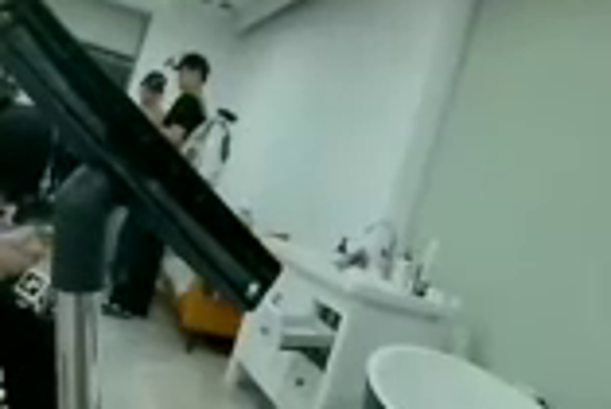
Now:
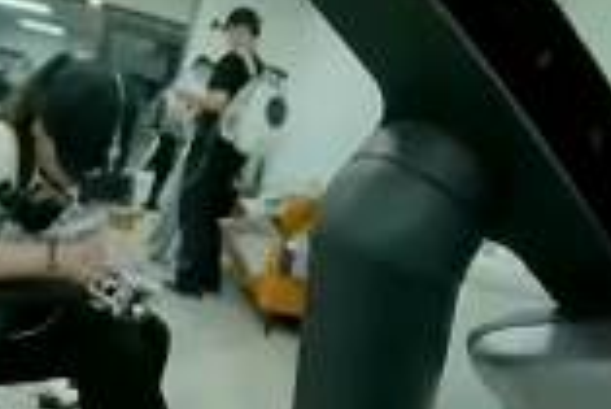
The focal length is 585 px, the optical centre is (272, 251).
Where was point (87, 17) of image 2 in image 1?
hidden
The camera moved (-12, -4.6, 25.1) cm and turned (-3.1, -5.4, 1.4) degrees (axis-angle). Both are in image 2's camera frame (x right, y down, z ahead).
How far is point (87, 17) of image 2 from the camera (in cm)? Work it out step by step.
In image 1: hidden, so can't triangulate
Depth: about 459.7 cm
